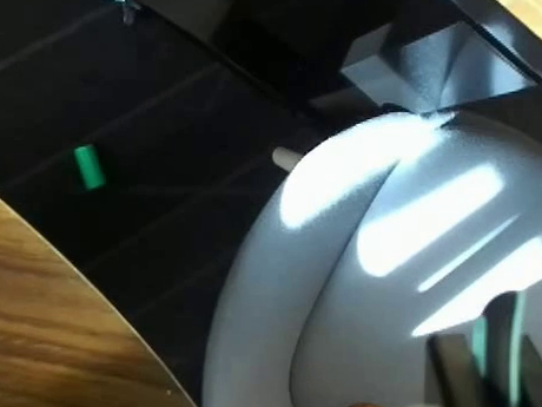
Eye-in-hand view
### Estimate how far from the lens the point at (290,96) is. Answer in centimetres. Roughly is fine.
127 cm

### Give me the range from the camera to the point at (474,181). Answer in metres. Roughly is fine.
1.02 m

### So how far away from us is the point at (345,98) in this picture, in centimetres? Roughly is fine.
119 cm

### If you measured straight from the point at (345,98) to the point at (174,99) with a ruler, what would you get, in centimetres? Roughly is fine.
28 cm

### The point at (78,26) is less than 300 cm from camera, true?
yes

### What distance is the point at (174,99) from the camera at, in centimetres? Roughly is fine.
133 cm

